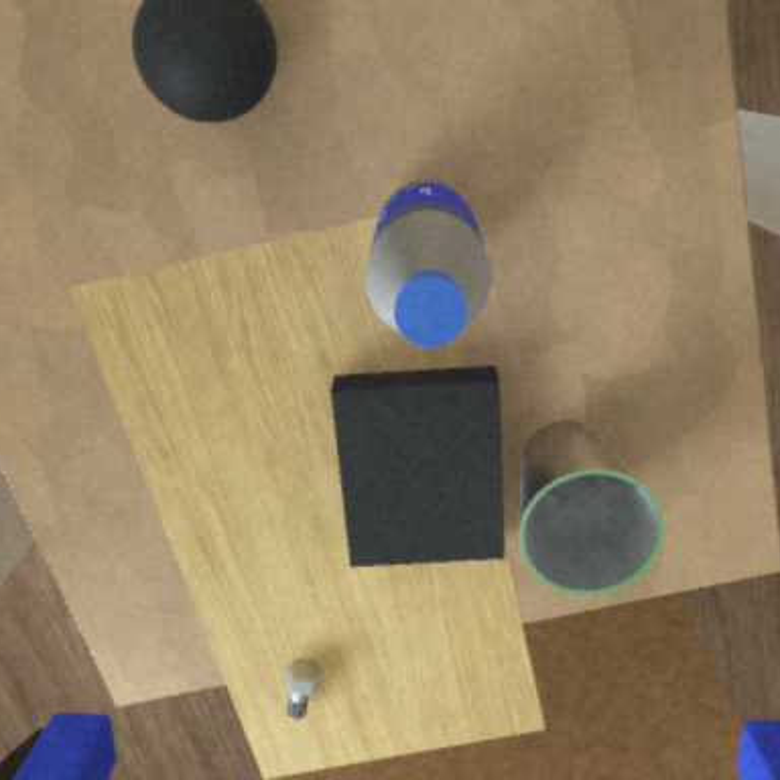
> Looking at the image, how far left or right of the fingertips is the ball?
(A) 10.8 centimeters right (B) 10.8 centimeters left
B
> Does the point at (169, 23) lie on the left-hand or right-hand side of the gripper?
(A) right (B) left
B
> Tell me which way, left or right, the TCP should go for the point at (521, 55).
(A) left (B) right
B
> Should you shift left or right to be lined up with the point at (161, 78)?
(A) right (B) left
B
> lateral delta fingertips to the box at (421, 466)
0.5 centimeters left
